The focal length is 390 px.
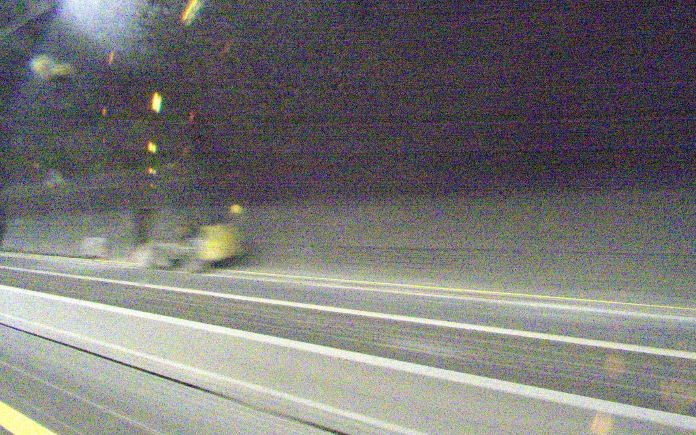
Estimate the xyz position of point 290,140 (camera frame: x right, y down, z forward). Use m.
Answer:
(-1.76, -2.24, 11.77)

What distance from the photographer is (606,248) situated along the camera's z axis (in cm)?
815

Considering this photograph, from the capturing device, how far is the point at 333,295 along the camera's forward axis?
8312 mm

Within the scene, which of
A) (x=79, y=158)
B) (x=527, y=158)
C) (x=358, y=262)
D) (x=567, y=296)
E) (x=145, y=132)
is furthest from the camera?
(x=79, y=158)

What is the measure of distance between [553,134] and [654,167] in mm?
1902

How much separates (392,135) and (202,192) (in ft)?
26.5

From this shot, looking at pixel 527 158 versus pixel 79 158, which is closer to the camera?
pixel 527 158

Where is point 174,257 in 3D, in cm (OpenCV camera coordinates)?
(-567, 127, 1250)

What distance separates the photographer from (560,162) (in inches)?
338

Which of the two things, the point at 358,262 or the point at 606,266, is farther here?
the point at 358,262

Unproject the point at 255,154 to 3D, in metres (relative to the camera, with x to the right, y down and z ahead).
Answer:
(-3.05, -1.99, 12.65)

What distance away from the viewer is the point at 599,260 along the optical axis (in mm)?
8166

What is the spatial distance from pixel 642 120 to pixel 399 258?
5.85 meters

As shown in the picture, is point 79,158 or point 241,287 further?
point 79,158

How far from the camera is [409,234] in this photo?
10.4 m

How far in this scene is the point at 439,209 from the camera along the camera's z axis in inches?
394

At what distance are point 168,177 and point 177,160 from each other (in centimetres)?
111

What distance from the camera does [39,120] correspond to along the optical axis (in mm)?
16702

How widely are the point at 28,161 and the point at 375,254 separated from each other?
2027cm

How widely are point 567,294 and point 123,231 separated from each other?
17366mm

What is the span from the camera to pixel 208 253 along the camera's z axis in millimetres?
11651

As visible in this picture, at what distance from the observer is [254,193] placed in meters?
13.2

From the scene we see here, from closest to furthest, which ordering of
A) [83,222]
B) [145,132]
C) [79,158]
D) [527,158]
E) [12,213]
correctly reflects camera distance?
[527,158] → [145,132] → [79,158] → [83,222] → [12,213]
